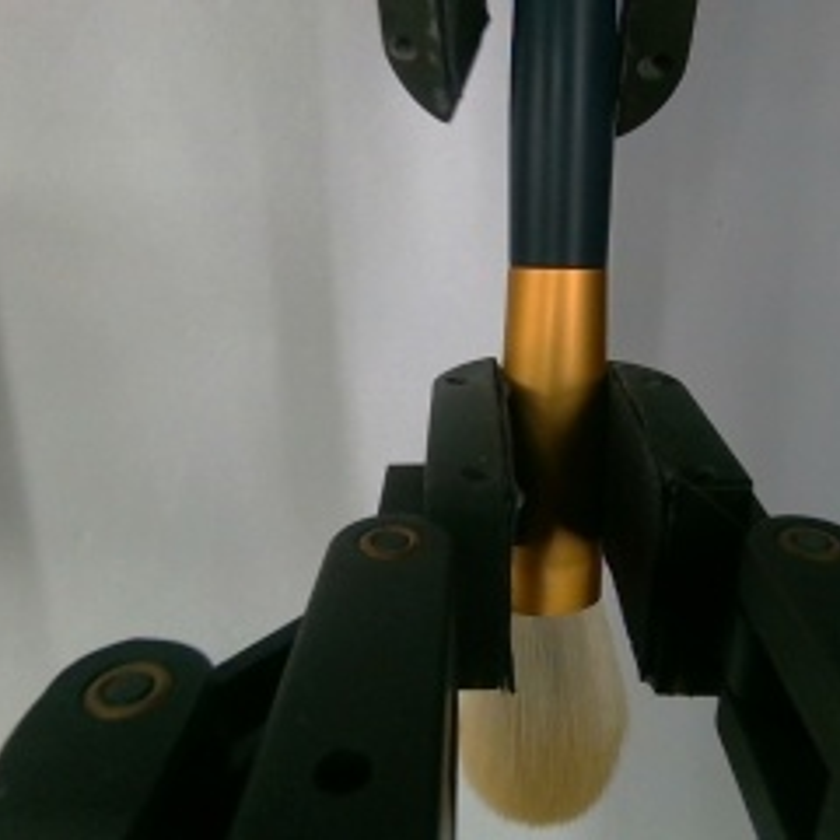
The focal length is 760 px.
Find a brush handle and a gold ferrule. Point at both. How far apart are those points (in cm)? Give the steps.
Brush handle: at (565, 40), depth ≈ 7.8 cm
Gold ferrule: at (554, 295), depth ≈ 8.2 cm
Gap in the image plane ≈ 2.6 cm
Depth gap = 8.2 − 7.8 = 0.4 cm
Distance = √(gap in the image plane² + depth gap²) = √(2.6² + 0.4²) = 2.6 cm
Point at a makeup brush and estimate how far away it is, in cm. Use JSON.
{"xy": [540, 733], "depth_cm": 9.3}
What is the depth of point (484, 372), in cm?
9.2
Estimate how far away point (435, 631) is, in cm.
6.0
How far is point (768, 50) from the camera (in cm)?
17.3
